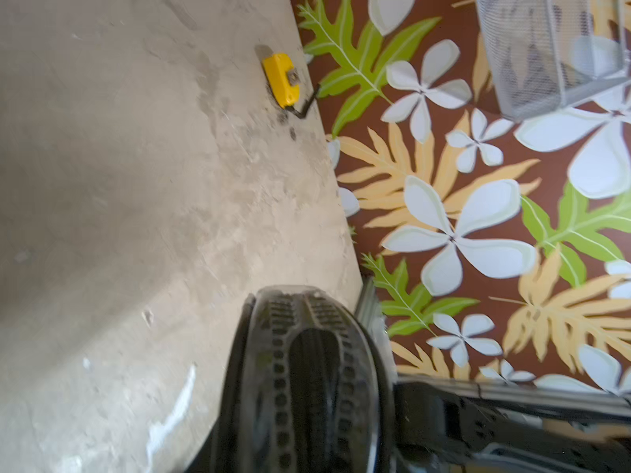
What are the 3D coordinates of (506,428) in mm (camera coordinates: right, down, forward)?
(231, 219, 345)

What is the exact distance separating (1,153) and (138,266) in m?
0.082

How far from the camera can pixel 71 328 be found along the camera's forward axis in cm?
12.9

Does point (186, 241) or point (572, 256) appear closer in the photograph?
point (186, 241)

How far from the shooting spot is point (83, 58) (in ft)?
0.488

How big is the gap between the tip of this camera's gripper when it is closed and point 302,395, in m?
0.041

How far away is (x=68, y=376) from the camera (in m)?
0.125

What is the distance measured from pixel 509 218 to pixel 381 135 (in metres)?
0.276

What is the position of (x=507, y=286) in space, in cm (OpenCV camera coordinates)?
(38.1, 9.3, 56.4)

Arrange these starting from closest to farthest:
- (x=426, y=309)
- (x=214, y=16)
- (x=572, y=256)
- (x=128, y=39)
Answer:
(x=128, y=39)
(x=214, y=16)
(x=572, y=256)
(x=426, y=309)

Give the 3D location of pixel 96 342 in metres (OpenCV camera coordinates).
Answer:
(-0.122, 0.055, 0.138)

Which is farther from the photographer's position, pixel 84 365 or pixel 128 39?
pixel 128 39

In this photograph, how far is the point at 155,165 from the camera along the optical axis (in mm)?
183

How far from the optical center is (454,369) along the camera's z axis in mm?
688

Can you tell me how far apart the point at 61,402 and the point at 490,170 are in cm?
60.8

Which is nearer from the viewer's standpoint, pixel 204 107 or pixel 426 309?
pixel 204 107

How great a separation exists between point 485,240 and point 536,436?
12.08 inches

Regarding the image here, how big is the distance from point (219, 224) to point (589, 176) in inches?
22.53

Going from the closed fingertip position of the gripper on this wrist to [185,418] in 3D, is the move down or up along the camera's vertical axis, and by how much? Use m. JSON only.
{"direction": "down", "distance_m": 0.071}

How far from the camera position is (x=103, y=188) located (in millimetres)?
150

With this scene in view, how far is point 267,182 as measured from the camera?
1.026 ft

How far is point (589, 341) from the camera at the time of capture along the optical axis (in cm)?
55.2

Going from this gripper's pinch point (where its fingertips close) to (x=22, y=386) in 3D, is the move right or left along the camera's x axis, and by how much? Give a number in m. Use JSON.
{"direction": "left", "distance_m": 0.126}

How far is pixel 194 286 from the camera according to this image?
20.1 cm

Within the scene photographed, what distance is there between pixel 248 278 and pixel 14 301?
166 millimetres

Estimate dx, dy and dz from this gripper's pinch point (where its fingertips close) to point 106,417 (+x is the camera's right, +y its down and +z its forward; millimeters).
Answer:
(-108, 44, 43)

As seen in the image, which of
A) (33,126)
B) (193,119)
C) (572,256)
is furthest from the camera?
(572,256)
